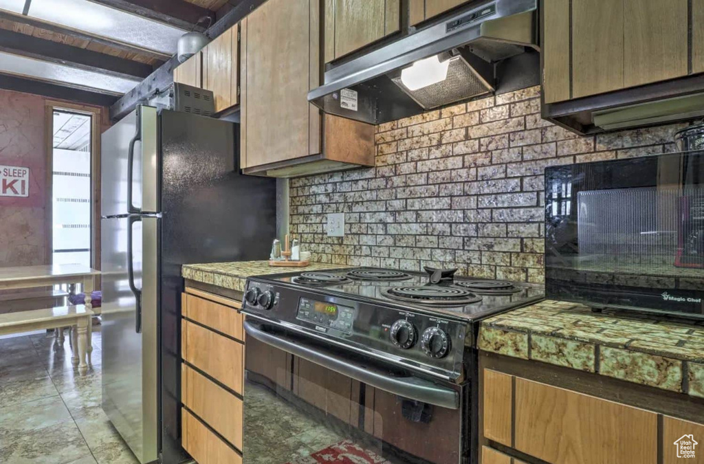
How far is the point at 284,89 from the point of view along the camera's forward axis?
2.00 metres

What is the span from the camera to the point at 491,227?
1607 millimetres

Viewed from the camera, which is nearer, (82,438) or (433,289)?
(433,289)

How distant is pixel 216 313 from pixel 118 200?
0.99 metres

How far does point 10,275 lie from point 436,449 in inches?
160

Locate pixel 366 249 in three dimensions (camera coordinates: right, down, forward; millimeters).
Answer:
(73, 89, 2109)

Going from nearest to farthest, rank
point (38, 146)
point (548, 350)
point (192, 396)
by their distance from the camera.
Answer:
point (548, 350)
point (192, 396)
point (38, 146)

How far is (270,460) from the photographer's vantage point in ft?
4.71

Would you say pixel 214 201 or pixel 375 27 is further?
pixel 214 201

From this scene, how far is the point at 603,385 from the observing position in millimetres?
759

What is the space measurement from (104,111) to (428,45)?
5361 mm

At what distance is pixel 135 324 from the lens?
211cm

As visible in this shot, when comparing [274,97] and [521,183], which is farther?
[274,97]

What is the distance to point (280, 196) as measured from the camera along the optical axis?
8.62ft

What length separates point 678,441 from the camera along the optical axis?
67 cm

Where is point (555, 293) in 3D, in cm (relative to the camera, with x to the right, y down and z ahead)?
(50, 15, 100)

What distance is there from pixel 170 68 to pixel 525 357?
4.05 m

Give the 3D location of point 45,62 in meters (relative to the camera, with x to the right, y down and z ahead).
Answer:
(-2.95, -1.63, 3.91)

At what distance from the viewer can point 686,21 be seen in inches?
35.4

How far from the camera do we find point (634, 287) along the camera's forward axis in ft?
2.94

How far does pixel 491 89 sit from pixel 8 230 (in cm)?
539

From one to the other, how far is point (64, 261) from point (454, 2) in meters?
5.46

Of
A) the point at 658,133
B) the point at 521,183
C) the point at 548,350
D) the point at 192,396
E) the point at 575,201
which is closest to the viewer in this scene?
the point at 548,350
